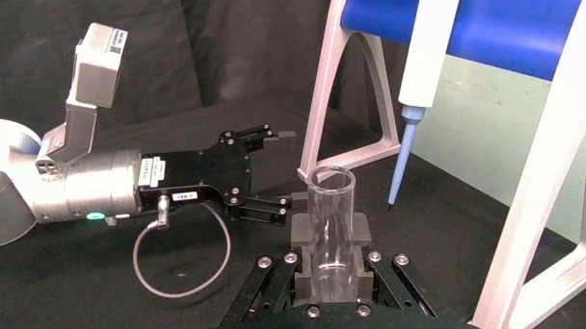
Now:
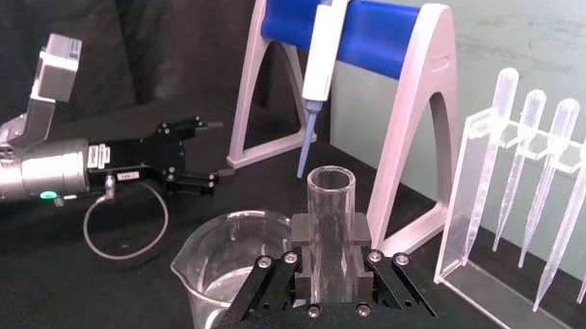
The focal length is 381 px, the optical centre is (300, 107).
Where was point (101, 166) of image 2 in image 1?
[154, 184]
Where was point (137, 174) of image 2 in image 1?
[195, 195]
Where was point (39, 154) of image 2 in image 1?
[85, 168]
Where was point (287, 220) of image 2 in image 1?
hidden
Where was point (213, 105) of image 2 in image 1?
[281, 108]
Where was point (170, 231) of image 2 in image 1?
[233, 261]
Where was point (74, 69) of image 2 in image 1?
[115, 68]
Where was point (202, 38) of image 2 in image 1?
[270, 35]
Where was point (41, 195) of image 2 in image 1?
[88, 216]
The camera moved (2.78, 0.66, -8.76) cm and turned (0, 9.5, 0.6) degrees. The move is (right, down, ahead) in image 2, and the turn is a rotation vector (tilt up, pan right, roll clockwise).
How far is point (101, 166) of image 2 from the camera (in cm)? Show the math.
In image 1: (154, 184)
Lens distortion: small
With the camera's turn undone = (154, 184) rotated by (0, -9.5, -0.6) degrees = (77, 192)
Parallax in y = 192 - 166 = 26 px
Pixels from centre = 192 - 107 = 85 px
Depth = (focal length · move down - pixels from centre · move ahead) / parallax = (381 · 0.66 - 85 · (-8.76)) / 26 = (251.46 - (-744.6)) / 26 = 996.06 / 26 = 38.3 cm
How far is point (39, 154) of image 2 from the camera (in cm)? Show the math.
In image 1: (85, 168)
Lens distortion: small
With the camera's turn undone = (85, 168) rotated by (0, -9.5, -0.6) degrees = (-7, 178)
Parallax in x = -7 - 39 = -46 px
Pixels from centre = -7 - 300 = -307 px
Depth = (focal length · move right - pixels from centre · move ahead) / parallax = (381 · 2.78 - (-307) · (-8.76)) / (-46) = (1059.18 - 2689.32) / (-46) = -1630.14 / (-46) = 35.4 cm
